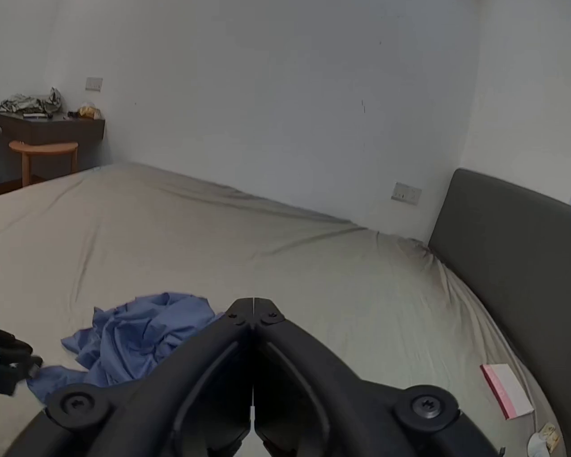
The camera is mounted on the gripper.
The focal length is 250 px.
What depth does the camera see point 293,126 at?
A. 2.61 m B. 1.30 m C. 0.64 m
B
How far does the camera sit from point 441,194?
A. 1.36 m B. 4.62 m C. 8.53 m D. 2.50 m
A
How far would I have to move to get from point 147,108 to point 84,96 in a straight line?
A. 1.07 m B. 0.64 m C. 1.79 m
B
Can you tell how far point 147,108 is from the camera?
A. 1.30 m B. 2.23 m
A
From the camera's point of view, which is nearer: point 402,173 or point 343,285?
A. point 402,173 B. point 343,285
B
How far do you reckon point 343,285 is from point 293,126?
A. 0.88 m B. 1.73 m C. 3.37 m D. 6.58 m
A
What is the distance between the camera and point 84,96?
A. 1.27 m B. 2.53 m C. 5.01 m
A
